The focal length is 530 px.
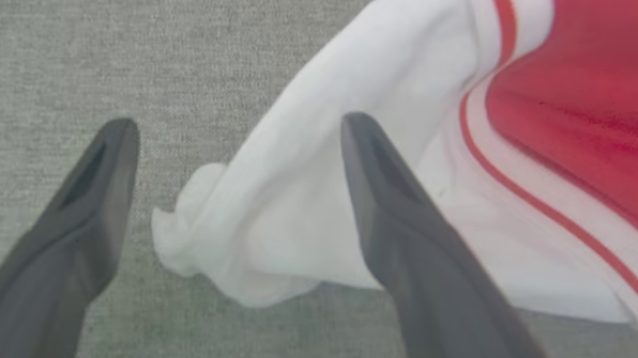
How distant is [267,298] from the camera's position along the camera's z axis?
14.8cm

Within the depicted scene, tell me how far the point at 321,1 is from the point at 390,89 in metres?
0.076

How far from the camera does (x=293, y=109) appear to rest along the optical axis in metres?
0.113

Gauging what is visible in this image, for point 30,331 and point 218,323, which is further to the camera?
point 218,323

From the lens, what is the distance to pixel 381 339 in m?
0.162

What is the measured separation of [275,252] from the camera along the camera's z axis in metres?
0.134

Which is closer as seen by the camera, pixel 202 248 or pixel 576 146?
pixel 202 248

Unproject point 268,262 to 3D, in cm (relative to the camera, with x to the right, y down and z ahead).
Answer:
(-1.3, 2.1, 13.6)

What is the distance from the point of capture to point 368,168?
0.298 feet

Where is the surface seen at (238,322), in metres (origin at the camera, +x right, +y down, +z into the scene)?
(-0.023, 0.040, 0.154)

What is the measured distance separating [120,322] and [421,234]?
0.102m

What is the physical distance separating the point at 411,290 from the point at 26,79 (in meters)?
0.136

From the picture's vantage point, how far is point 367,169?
3.56 inches

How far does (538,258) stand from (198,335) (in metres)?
0.096

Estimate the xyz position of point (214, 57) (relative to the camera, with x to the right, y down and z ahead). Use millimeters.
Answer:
(-35, -40, 167)

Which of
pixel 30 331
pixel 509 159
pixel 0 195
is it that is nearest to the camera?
pixel 30 331

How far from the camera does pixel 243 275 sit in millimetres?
138

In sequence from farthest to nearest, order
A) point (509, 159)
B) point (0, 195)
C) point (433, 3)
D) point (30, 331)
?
point (509, 159) > point (0, 195) > point (433, 3) > point (30, 331)

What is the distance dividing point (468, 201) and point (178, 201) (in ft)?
0.276

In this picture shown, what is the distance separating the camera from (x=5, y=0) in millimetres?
159

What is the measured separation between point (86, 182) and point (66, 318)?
2.2 cm

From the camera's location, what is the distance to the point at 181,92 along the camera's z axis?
16.2 centimetres
